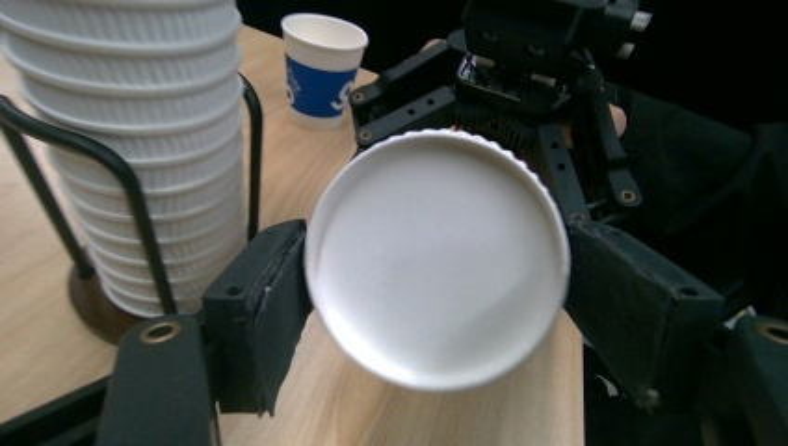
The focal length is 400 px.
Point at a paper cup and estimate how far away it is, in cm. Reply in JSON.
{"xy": [435, 259], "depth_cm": 8.6}
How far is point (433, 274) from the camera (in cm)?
8.6
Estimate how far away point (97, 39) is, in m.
0.126
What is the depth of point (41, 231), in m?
0.256
